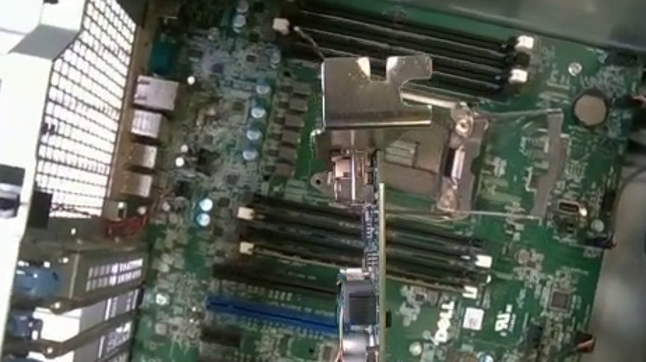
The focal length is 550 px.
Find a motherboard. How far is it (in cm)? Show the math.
Position in the image: (504, 187)
Endpoints: (151, 218), (596, 279)
Size in the image = √((596 − 151)² + (279 − 218)²) = 449 px
True size ≈ 28.4 cm
Distance from the camera = focal length × true size ÷ size in the image = 550 × 28.4 ÷ 449 = 34.8 cm
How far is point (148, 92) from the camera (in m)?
0.313
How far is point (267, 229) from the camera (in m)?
0.341
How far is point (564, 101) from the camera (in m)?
0.343
